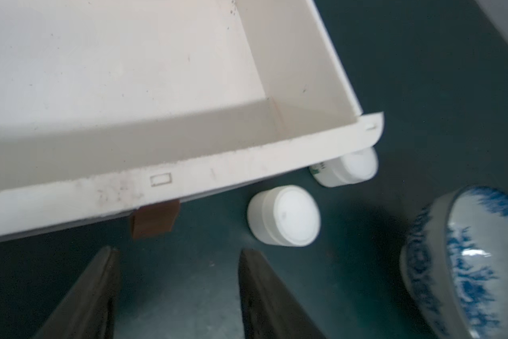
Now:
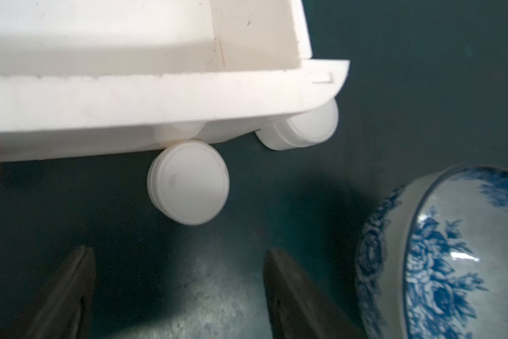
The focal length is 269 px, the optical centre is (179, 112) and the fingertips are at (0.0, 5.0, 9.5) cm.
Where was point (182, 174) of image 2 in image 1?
[290, 209]
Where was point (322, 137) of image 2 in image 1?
[370, 174]
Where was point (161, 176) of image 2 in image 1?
[276, 211]
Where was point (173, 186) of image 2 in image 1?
[285, 218]
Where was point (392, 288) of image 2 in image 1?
[442, 278]
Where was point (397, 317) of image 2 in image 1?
[451, 299]
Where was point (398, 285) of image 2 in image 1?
[446, 276]
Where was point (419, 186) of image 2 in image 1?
[442, 203]
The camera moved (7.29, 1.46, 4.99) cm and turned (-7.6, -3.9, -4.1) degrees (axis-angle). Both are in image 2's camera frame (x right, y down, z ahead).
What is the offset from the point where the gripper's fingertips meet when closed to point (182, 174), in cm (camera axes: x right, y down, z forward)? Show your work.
In image 1: (290, 209)
Lens distortion: small
Without the rotation = (290, 209) rotated by (7.6, 3.9, 4.1) degrees = (301, 181)
Parallax in x = 301 - 182 = 119 px
Pixels from centre = 301 - 179 = 122 px
Depth = (focal length * move right - pixels from centre * move ahead) / parallax = (269 * 7.29 - 122 * 4.99) / 119 = (1961.01 - 608.78) / 119 = 1352.23 / 119 = 11.4 cm
Right of the camera ~ 0.1 cm
Down from the camera ~ 2.4 cm
From the fingertips = (right, down, depth) - fingertips = (0.1, 2.4, 11.4) - (0.0, 5.0, 9.5) = (0.1, -2.6, 1.9) cm
Would closing now pinch that exact spot? no
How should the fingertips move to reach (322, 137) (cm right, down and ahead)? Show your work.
In image 1: (370, 174)
Lens distortion: small
Without the rotation = (370, 174) rotated by (7.6, 3.9, 4.1) degrees = (390, 154)
Parallax in x = 390 - 322 = 68 px
Pixels from centre = 390 - 179 = 211 px
Depth = (focal length * move right - pixels from centre * move ahead) / parallax = (269 * 7.29 - 211 * 4.99) / 68 = (1961.01 - 1052.89) / 68 = 908.12 / 68 = 13.4 cm
Right of the camera = (x - centre x) * depth / focal length = (322 - 179) * 13.4 / 269 = 7.1 cm
Down from the camera = (y - centre y) * depth / focal length = (137 - 112) * 13.4 / 269 = 1.2 cm
From the fingertips = (right, down, depth) - fingertips = (7.1, 1.2, 13.4) - (0.0, 5.0, 9.5) = (7.1, -3.8, 3.9) cm
Would closing now pinch that exact spot? no
